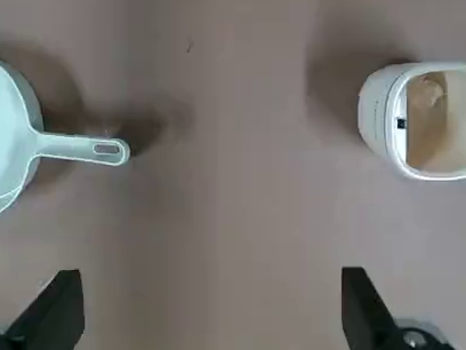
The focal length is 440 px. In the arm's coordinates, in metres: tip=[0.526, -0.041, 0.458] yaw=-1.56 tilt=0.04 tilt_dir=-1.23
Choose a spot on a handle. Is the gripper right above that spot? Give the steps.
Handle: pixel (105, 151)
Spot straight below the gripper: (222, 122)
Offset right in the image ≈ -0.146 m
Offset up in the image ≈ -0.028 m
Image right, in the arm's axes = (cos(yaw), sin(yaw)) = (cos(-1.56), sin(-1.56)) = (0.011, -1.000)
Image up, in the arm's axes = (-sin(yaw), cos(yaw)) = (1.000, 0.011)
Move = offset right × image right + offset up × image up = -0.146 × (0.011, -1.000) + (-0.028) × (1.000, 0.011) = (-0.030, 0.146) m
Target = tip + move = (0.526, -0.041) + (-0.030, 0.146) = (0.496, 0.105) m
Distance to move = √((-0.030)² + 0.146²) = 0.149 m
Lined up (within 0.02 m)? 0.149 ≥ 0.02, so no
